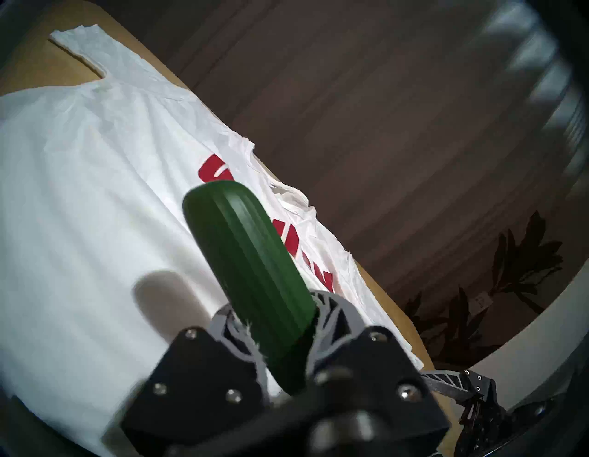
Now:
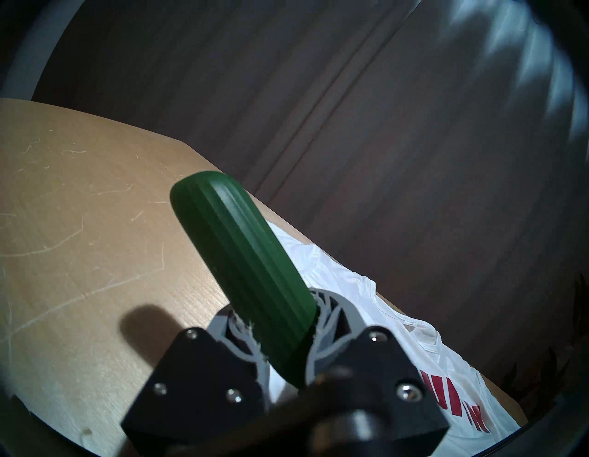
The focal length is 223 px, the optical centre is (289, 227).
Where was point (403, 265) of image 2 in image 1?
[323, 175]
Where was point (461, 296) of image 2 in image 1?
[373, 214]
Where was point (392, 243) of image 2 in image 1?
[316, 152]
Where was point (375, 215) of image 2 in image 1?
[304, 119]
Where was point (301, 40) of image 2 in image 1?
out of view
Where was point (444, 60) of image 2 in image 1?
out of view
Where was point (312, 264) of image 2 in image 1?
[171, 97]
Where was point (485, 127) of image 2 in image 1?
[435, 55]
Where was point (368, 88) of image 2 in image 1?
out of view
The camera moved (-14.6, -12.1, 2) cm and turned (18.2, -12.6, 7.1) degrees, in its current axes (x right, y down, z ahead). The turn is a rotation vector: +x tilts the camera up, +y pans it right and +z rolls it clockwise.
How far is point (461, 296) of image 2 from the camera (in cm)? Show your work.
In image 1: (373, 214)
Lens distortion: too large to triangulate
Depth ≈ 95.5 cm
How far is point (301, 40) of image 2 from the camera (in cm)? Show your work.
In image 1: out of view, so can't triangulate
Depth ≈ 94.9 cm
